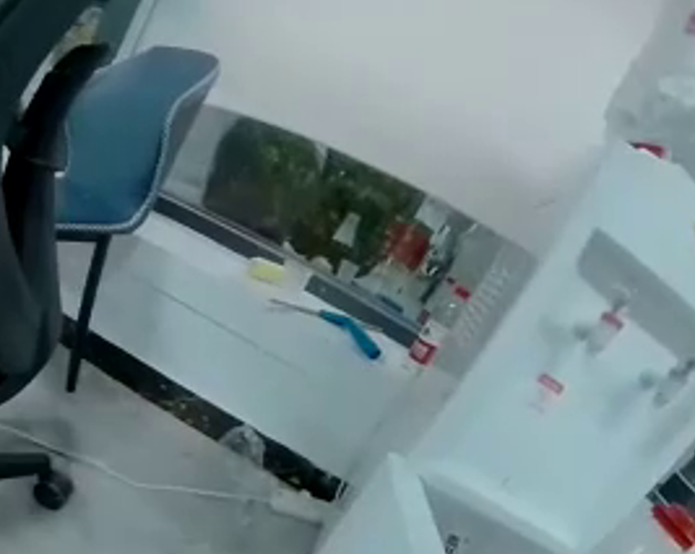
Compute the depth difference, point (422, 115) minus point (454, 365). Answer in mm.
625 millimeters

What's the distance to point (285, 230) from the camera position (mm)?
1254 millimeters

Less than 330 millimeters from the camera: is that where point (126, 89) is? Return a boolean.
false

If I drew a straight line from point (285, 230) to point (123, 170), how long would it be (mm)?
534 millimeters

